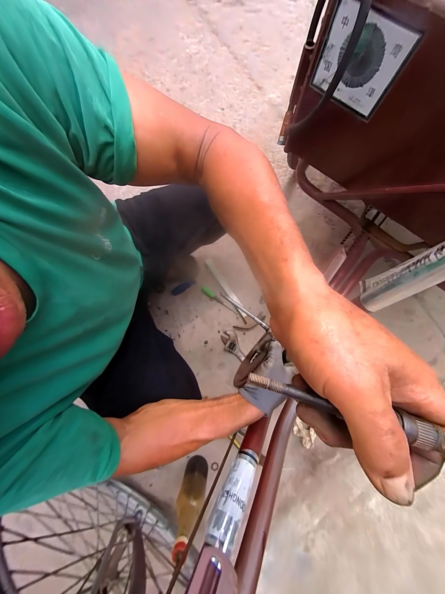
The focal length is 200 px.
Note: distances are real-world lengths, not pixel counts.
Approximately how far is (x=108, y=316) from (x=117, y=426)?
0.18 metres

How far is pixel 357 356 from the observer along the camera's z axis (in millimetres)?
103

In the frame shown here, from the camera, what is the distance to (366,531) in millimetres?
596

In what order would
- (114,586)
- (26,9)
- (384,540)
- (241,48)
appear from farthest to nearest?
(241,48) → (384,540) → (114,586) → (26,9)

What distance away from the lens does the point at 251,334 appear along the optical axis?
2.617 ft

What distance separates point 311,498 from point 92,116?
3.420 ft

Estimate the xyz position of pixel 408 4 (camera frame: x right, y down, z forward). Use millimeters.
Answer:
(224, -354, 237)

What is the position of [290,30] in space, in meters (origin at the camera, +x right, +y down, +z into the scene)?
(0.427, -1.659, 1.223)

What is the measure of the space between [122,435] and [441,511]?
0.95m

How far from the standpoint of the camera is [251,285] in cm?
83.2

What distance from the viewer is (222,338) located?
78.0cm

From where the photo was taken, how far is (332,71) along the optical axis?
32.6 cm

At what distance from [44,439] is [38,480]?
4.0 cm

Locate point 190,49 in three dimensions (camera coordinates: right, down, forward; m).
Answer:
(-0.193, -1.489, 1.181)

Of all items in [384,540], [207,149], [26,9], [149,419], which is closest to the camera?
[26,9]

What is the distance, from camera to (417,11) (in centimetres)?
23.7

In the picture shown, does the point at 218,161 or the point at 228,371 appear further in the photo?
the point at 228,371

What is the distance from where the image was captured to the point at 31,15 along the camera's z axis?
131mm

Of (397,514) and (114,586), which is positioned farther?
(397,514)

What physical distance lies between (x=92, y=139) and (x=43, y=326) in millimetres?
190

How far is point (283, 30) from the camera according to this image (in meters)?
1.24

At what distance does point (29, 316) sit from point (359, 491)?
39.08 inches

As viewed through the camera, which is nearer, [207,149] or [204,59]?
[207,149]
